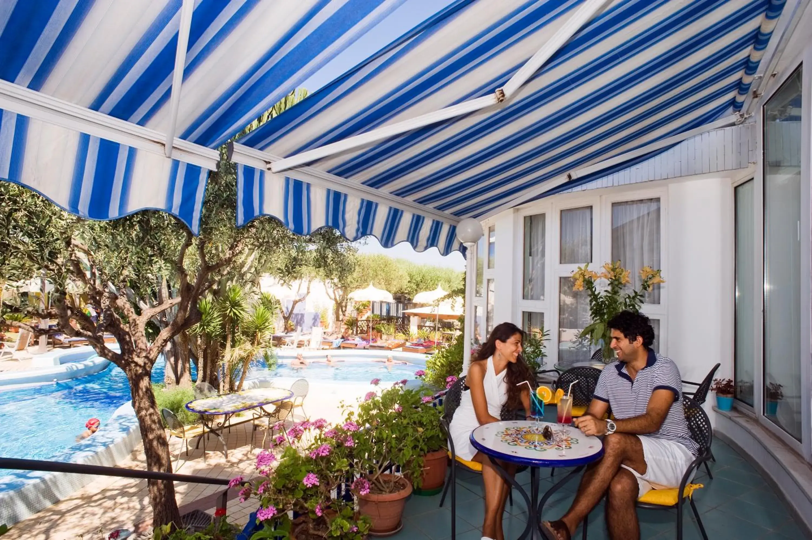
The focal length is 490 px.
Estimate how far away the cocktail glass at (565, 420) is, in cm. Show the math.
Opposite edges: (565, 395), (562, 454)
True span ≈ 33.4 cm
Span in pixels = √((565 - 562)² + (454 - 395)²) = 59 px
Depth = focal length · true span / span in pixels = 490 · 33.4 / 59 = 277.4 cm
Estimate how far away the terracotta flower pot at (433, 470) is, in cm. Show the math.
Opposite edges: (438, 449), (431, 490)
True span ≈ 31.8 cm
Span in pixels = √((438 - 431)² + (490 - 449)²) = 42 px
Depth = focal length · true span / span in pixels = 490 · 31.8 / 42 = 371.0 cm
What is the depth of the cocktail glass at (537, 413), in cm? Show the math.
Opposite edges: (536, 392), (537, 431)
True span ≈ 24.9 cm
Span in pixels = √((537 - 536)² + (431 - 392)²) = 39 px
Depth = focal length · true span / span in pixels = 490 · 24.9 / 39 = 312.8 cm
